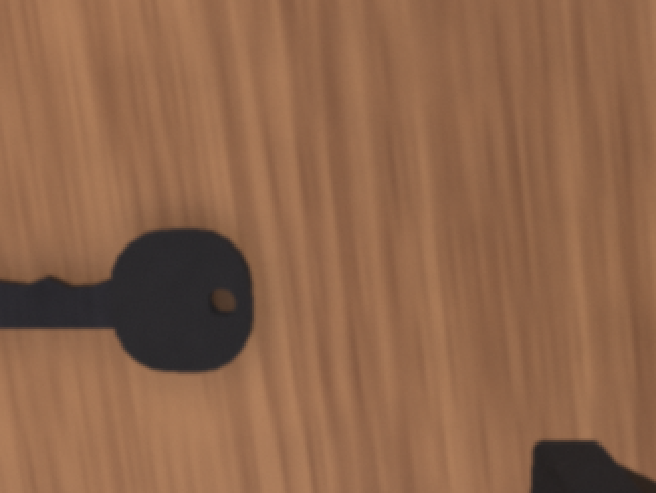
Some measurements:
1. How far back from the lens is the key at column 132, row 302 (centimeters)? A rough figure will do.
Estimated at 18 centimeters.
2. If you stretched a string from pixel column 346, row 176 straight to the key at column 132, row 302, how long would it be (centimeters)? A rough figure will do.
Somewhere around 4 centimeters.
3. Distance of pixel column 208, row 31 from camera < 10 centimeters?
no
